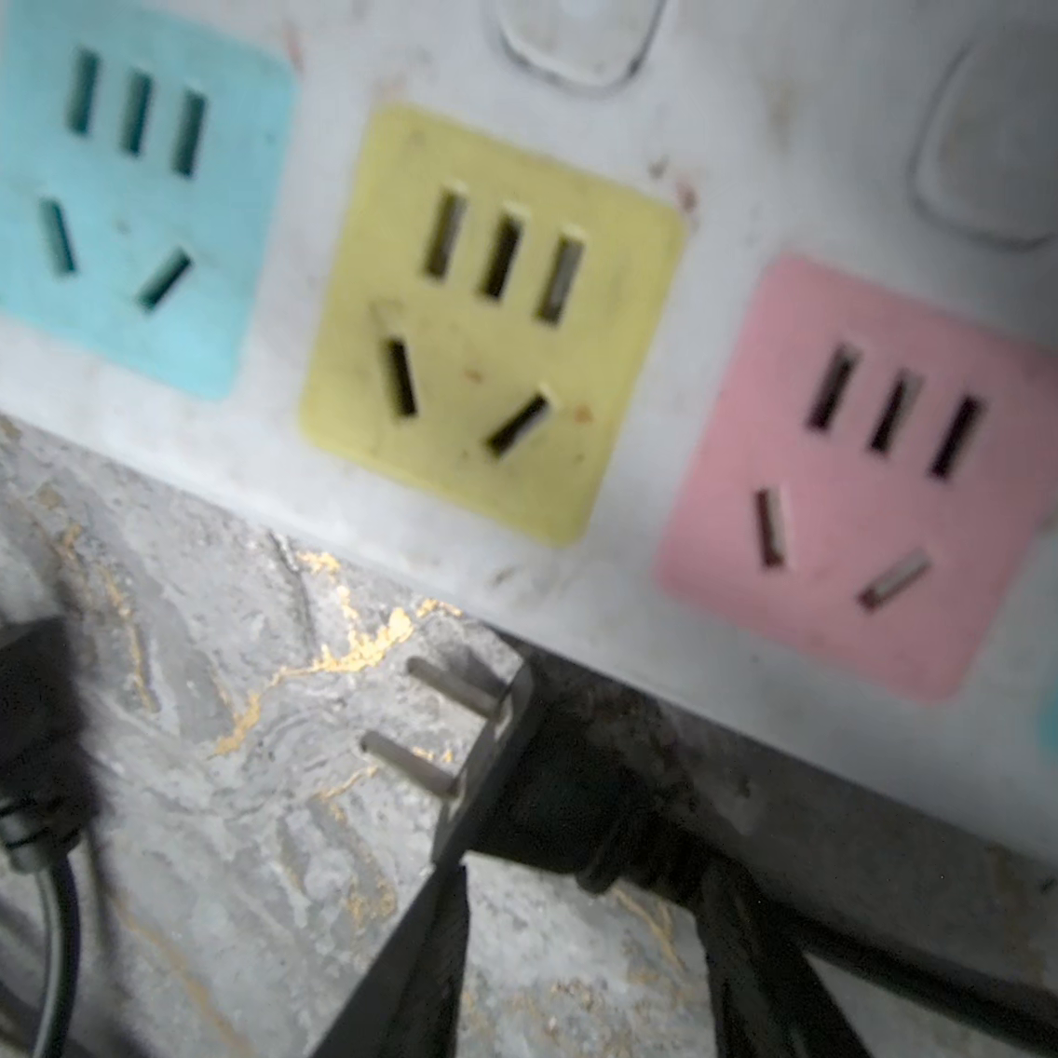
In reality, the pink socket near (876, 472) is 1.3 inches wide.
From the lens, the black plug near (546, 766) is about 3.6 inches away.
